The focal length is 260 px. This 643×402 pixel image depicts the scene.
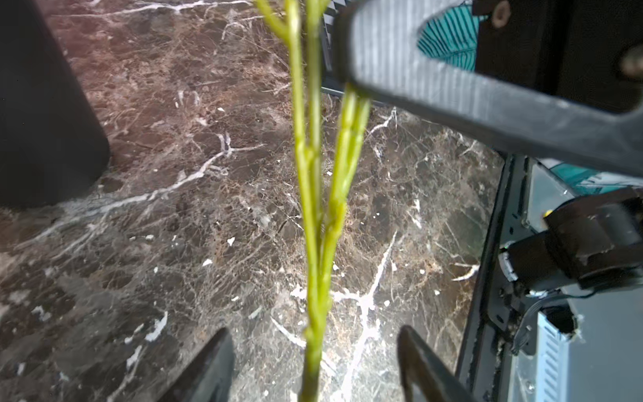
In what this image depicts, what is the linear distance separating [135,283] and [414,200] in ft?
1.099

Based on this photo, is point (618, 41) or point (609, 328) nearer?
point (618, 41)

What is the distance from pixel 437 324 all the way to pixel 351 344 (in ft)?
0.364

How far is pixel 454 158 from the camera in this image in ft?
1.524

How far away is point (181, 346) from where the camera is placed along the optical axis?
0.680 feet

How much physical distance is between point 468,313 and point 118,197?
396mm

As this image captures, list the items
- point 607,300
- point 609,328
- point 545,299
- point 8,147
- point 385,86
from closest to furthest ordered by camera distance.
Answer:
point 385,86, point 8,147, point 545,299, point 609,328, point 607,300

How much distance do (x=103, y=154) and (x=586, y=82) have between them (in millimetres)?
307

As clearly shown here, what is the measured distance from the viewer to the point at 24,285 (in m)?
0.187

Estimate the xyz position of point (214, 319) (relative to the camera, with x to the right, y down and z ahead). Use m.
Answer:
(-0.091, 0.094, 0.224)

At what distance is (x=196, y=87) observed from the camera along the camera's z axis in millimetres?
328

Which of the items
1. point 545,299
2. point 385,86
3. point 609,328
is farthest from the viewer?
point 609,328

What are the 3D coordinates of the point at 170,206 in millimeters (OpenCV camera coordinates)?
(-147, 5, 251)

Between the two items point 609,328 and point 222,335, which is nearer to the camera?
point 222,335

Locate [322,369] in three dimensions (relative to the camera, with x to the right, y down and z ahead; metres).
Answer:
(0.001, 0.139, 0.238)

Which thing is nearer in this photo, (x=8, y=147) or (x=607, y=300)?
(x=8, y=147)

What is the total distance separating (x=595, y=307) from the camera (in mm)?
413

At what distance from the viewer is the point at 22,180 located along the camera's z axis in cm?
18.0

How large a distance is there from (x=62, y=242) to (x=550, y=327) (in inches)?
21.37

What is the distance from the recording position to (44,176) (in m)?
0.188

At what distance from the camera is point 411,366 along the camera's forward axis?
0.281ft

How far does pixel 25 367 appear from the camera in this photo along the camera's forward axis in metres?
0.171

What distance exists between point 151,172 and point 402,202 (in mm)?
304
